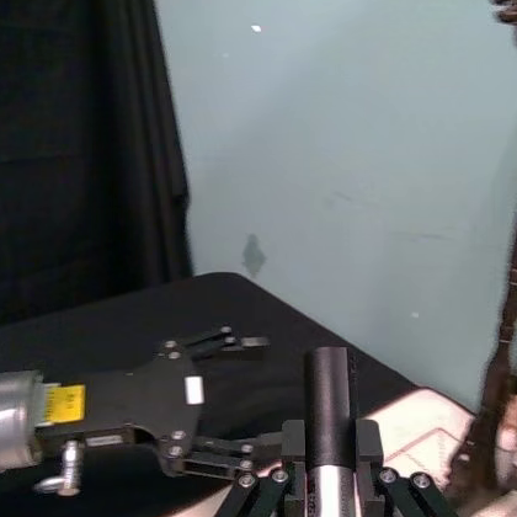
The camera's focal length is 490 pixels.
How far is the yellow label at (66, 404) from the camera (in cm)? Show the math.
True size ≈ 2.1 cm
Edges: (46, 404), (84, 404)
Size in pixels = 84 - 46 = 38 px
Depth = focal length · true size / size in pixels = 490 · 2.1 / 38 = 27.1 cm
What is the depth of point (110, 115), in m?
0.812
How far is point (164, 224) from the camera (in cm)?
87.0
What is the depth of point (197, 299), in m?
0.713
